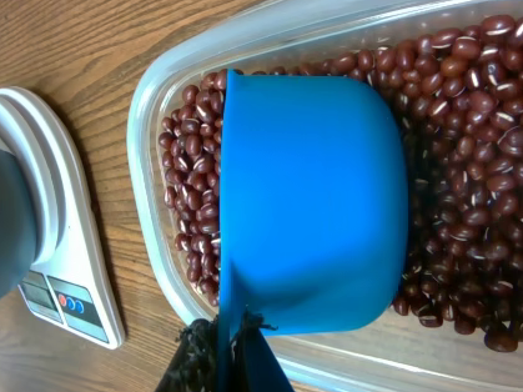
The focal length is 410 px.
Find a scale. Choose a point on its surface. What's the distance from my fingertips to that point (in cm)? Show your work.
Where the fingertips would meet: at (234, 342), depth ~ 9.5 cm
Scale: at (65, 287), depth ~ 34.5 cm
Ahead = object depth - fingertip depth = 34.5 - 9.5 = 25.0 cm
Right of the fingertips ~ -14.5 cm
Down from the fingertips ~ 4.5 cm
Distance = sqrt(ahead**2 + right**2 + down**2) = sqrt(25.0**2 + (-14.5)**2 + 4.5**2) = 29.2 cm
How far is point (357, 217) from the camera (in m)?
0.097
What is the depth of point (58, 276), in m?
0.346
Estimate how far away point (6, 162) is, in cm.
28.0
